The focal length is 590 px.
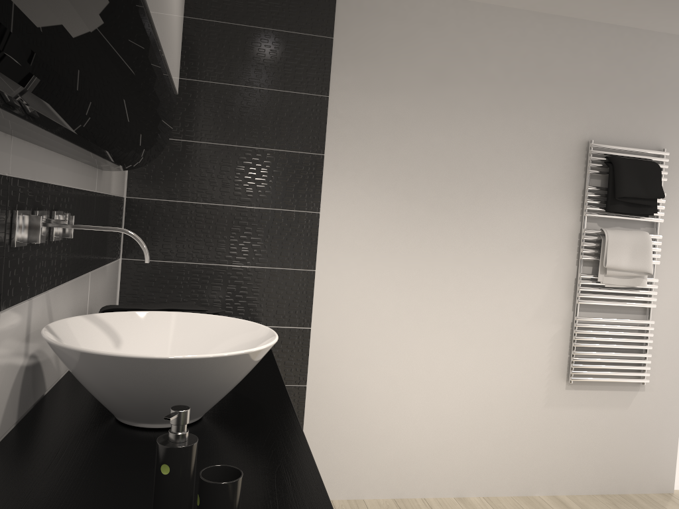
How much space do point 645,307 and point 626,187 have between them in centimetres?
68

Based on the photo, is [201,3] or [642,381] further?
[642,381]

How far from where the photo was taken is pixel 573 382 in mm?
3143

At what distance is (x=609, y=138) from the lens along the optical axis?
314 centimetres

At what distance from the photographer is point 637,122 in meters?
3.17

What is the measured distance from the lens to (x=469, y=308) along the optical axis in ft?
9.87

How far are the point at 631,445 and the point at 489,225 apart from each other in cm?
148

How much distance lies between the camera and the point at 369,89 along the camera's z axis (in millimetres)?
2862

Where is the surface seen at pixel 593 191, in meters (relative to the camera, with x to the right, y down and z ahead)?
(1.35, -0.23, 3.13)

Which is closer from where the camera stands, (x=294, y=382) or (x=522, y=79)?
(x=294, y=382)

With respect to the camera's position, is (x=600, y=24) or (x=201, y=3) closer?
(x=201, y=3)

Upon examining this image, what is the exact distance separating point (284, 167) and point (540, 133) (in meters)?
1.35

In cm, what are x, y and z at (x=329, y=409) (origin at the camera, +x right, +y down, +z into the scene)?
(-5, 86, 288)

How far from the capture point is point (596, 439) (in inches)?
125

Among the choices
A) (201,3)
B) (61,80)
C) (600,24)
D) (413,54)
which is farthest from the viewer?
(600,24)

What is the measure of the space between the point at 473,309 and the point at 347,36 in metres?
1.50

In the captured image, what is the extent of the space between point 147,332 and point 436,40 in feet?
6.71

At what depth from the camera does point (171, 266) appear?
2700 mm

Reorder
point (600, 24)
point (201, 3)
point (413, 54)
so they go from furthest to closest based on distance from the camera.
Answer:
point (600, 24), point (413, 54), point (201, 3)

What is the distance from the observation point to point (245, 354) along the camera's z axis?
1307 millimetres

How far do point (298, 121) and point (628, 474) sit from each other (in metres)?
2.61

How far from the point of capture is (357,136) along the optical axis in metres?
2.86

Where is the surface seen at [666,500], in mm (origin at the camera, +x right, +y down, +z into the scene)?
(1771, 1440, 3187)
